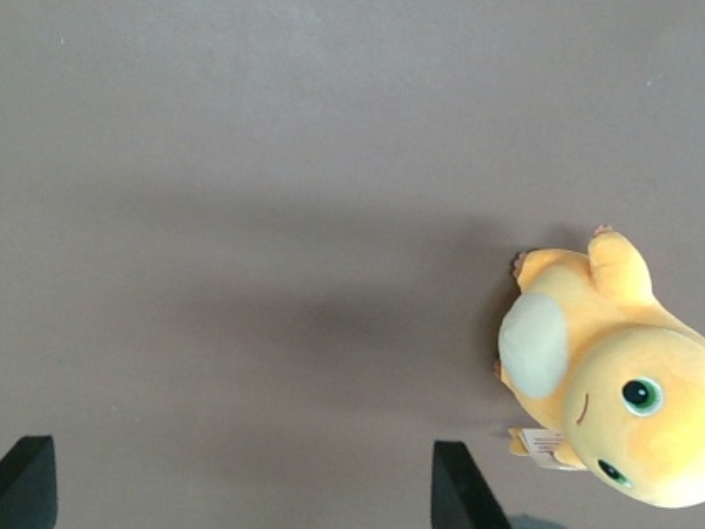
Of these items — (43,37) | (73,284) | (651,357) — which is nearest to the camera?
(651,357)

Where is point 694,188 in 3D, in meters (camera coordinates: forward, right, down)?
(0.593, 0.293, -0.067)

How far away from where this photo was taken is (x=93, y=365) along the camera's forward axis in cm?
59.1

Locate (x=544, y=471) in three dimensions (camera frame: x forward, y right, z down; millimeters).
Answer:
(677, 185, 200)

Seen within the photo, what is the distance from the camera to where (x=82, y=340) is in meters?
0.584

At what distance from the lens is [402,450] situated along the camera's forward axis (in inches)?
25.40

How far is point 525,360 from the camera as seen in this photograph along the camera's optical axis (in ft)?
1.758

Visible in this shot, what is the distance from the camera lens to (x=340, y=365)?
615mm

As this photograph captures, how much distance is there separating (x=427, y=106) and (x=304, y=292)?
0.639 feet

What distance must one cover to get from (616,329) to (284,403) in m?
0.297

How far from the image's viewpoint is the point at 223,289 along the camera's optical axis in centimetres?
58.5

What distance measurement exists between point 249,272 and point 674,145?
15.01 inches

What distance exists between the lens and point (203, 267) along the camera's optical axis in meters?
0.577

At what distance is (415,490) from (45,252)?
1.428 feet

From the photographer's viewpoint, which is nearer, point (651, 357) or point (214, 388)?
point (651, 357)

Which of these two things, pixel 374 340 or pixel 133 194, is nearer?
pixel 133 194

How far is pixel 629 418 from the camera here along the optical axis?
496 mm

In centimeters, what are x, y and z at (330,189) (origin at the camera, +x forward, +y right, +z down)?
(56.9, -1.9, -6.5)

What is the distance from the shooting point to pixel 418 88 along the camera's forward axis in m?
0.551

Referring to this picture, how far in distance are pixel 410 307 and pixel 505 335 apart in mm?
89

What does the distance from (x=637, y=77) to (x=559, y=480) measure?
15.45 inches

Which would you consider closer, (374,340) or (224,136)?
(224,136)

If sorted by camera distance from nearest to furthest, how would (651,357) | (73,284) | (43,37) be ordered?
(651,357)
(43,37)
(73,284)
